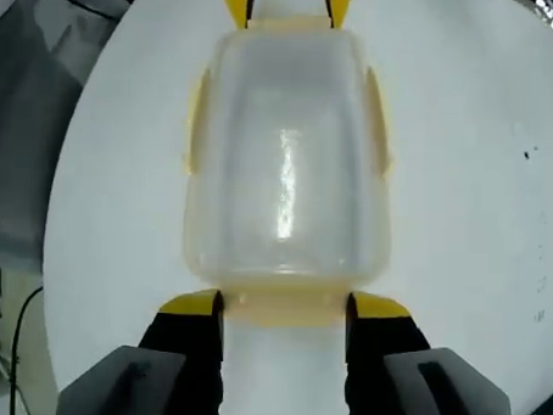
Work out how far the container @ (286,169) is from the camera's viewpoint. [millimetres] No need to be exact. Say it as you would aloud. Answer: One hundred ninety millimetres
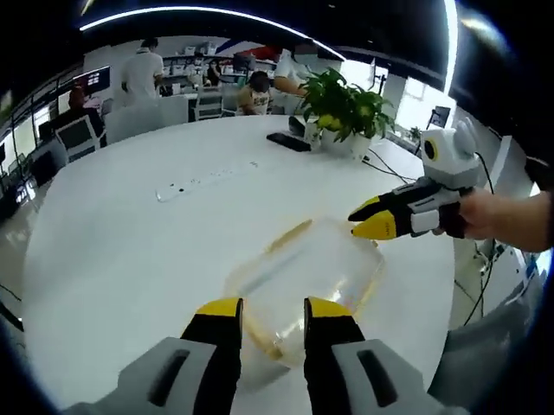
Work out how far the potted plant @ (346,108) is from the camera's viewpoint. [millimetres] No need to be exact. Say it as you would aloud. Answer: Five hundred seven millimetres
